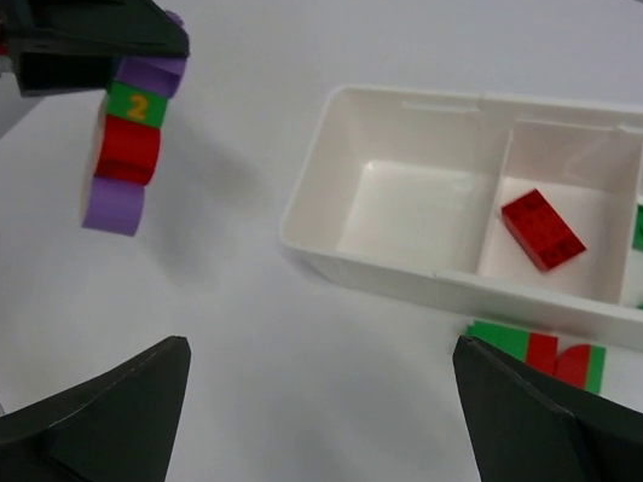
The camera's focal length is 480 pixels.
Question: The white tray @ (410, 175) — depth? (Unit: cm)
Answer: ~43.1 cm.

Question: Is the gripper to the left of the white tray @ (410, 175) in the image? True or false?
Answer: True.

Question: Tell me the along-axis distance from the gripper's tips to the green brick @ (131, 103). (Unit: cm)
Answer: ~17.6 cm.

